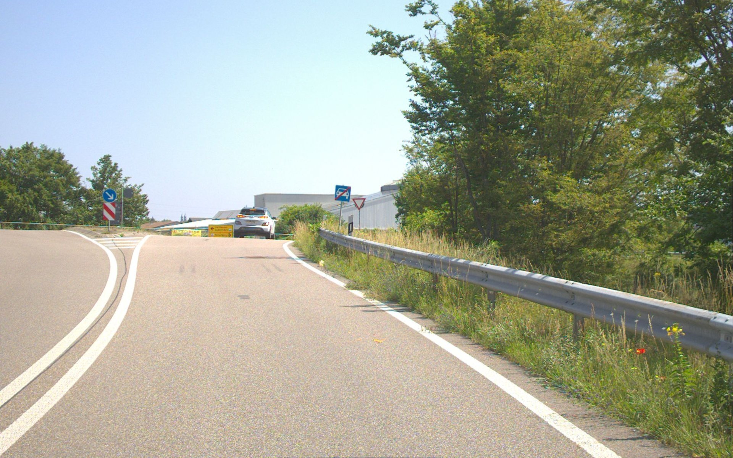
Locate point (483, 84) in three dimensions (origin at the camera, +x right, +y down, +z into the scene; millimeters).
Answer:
(3275, -3811, 35870)

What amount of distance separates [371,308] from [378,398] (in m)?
8.90

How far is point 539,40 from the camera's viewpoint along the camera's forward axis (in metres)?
33.7

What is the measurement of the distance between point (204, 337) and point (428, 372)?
395 cm

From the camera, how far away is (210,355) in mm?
13430

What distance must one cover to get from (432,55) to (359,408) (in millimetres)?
27178

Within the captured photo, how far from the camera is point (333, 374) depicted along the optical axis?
38.9 ft

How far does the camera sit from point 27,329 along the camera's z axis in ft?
53.7

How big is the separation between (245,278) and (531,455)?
1870 cm

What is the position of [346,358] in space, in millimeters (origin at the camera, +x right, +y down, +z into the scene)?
(-177, 1341, 13108)

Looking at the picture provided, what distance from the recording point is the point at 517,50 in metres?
35.2

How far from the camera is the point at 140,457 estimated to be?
26.4ft

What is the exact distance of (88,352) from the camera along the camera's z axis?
13.8 meters

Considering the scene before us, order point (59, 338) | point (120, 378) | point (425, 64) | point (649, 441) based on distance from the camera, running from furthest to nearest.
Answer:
point (425, 64) > point (59, 338) > point (120, 378) > point (649, 441)

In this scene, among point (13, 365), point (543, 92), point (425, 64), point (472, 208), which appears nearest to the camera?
point (13, 365)

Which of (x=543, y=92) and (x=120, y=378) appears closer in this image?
(x=120, y=378)

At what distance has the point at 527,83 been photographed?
110 ft

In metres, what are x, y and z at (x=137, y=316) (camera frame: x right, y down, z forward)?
(-3.09, 1.26, 17.85)

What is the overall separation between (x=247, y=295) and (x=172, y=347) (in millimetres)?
7705

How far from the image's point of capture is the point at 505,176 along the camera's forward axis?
35117 millimetres

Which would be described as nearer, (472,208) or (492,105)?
(492,105)

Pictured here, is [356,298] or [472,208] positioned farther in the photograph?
[472,208]

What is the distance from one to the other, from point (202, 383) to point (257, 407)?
1.35 meters
